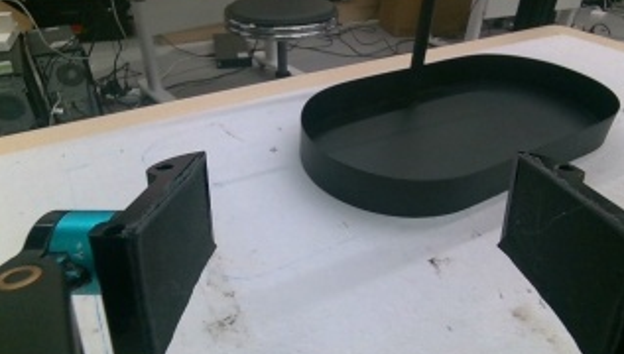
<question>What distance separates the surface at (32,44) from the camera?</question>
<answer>The distance from the camera to the surface at (32,44) is 145.1 cm.</answer>
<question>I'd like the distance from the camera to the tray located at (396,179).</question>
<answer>The estimated depth of the tray located at (396,179) from the camera is 26.9 cm.</answer>
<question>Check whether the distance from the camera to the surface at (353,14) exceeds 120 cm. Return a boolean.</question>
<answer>true</answer>
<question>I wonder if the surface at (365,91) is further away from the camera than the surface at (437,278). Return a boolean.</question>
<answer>true</answer>
